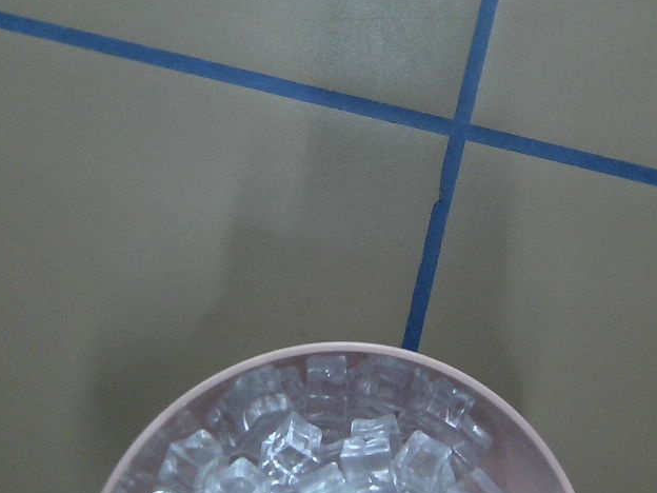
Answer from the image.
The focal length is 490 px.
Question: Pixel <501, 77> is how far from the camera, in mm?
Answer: Maybe 294 mm.

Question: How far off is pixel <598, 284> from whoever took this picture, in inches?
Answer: Depth: 11 in.

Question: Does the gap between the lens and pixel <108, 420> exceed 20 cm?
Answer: yes

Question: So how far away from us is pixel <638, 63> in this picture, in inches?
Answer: It's 12 in away.

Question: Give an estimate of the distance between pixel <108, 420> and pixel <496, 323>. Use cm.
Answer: roughly 23 cm

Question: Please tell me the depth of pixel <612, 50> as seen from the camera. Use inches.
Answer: Approximately 12 in.

